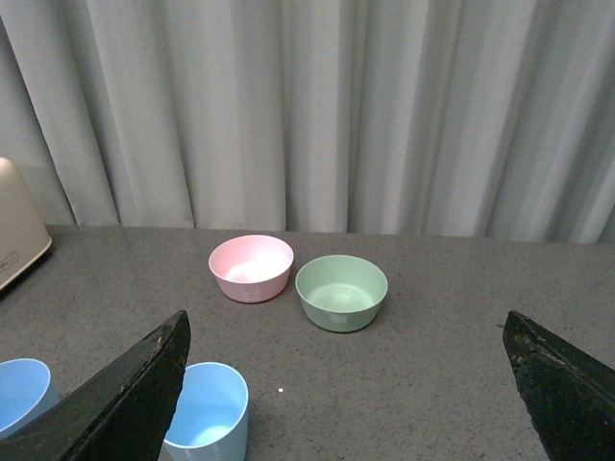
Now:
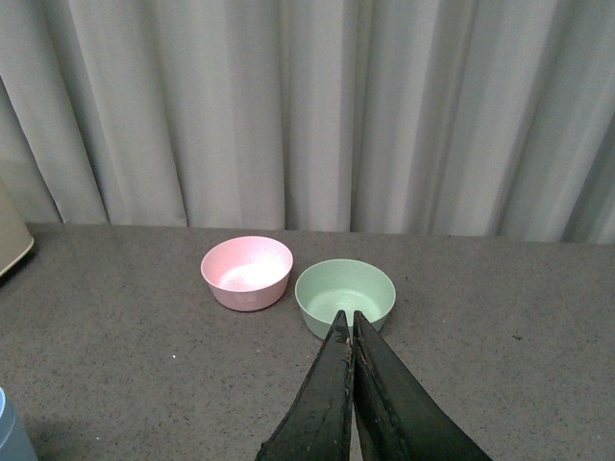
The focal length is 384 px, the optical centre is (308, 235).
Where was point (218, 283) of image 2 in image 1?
[225, 276]
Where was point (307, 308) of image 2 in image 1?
[306, 298]
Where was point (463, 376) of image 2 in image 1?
[449, 359]
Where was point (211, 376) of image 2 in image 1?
[219, 358]
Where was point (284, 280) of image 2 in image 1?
[286, 274]
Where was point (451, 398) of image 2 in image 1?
[437, 377]
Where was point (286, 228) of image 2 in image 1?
[287, 229]
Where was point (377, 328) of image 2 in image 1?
[370, 317]
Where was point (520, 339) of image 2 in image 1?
[502, 327]
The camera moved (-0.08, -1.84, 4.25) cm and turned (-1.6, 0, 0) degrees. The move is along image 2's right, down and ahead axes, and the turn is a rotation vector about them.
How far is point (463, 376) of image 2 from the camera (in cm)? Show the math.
In image 1: (449, 359)
Lens distortion: small
Without the rotation = (449, 359) rotated by (1.6, 0, 0) degrees = (448, 347)
Shift in y = 347 - 376 = -29 px
Pixels from centre = 347 - 235 = 112 px
Depth = (focal length × move down - pixels from centre × move ahead) / shift = (384 × (-1.84) - 112 × 4.25) / (-29) = (-706.56 - 476) / (-29) = -1182.56 / (-29) = 40.8 cm
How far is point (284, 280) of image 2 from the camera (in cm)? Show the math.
In image 1: (286, 274)
Lens distortion: small
Without the rotation = (286, 274) rotated by (1.6, 0, 0) degrees = (286, 263)
Shift in y = 263 - 280 = -17 px
Pixels from centre = 263 - 235 = 28 px
Depth = (focal length × move down - pixels from centre × move ahead) / shift = (384 × (-1.84) - 28 × 4.25) / (-17) = (-706.56 - 119) / (-17) = -825.56 / (-17) = 48.6 cm
